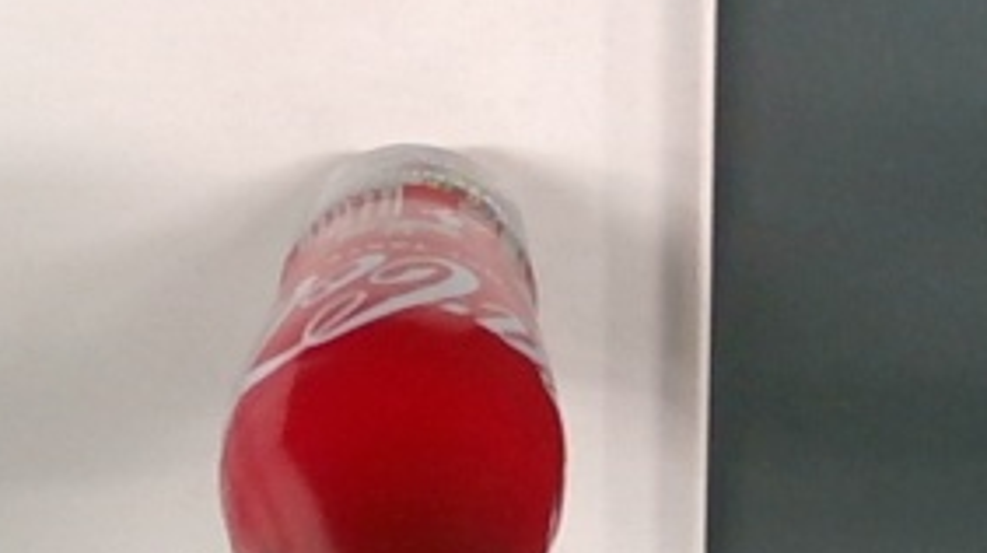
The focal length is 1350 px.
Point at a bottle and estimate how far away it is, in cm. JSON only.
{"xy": [397, 428], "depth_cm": 17.6}
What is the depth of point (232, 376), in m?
0.341
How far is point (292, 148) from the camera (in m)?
0.326
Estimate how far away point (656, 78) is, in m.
0.319
